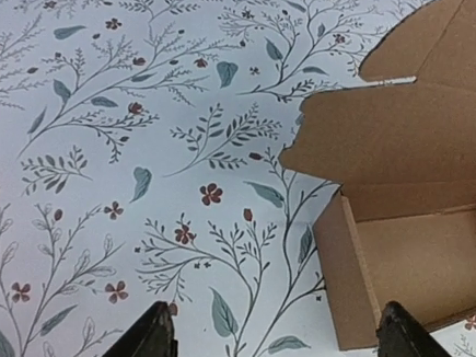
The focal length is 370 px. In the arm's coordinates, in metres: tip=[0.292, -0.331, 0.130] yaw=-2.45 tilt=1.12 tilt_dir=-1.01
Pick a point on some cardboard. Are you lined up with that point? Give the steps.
Cardboard: pixel (428, 227)
Where the gripper would land if lowered straight down: (217, 353)
Offset right in the picture ≈ 0.164 m
Offset up in the picture ≈ 0.099 m
Picture right, in the arm's axes = (cos(yaw), sin(yaw)) = (cos(-2.45), sin(-2.45)) = (-0.770, -0.638)
Picture up, in the arm's axes = (-sin(yaw), cos(yaw)) = (0.638, -0.770)
Move = offset right × picture right + offset up × picture up = 0.164 × (-0.770, -0.638) + 0.099 × (0.638, -0.770) = (-0.063, -0.181) m
Goal = tip + move = (0.292, -0.331) + (-0.063, -0.181) = (0.229, -0.512) m
Length of the move = √((-0.063)² + (-0.181)²) = 0.192 m
Lined up (within 0.02 m)? 0.192 ≥ 0.02, so no
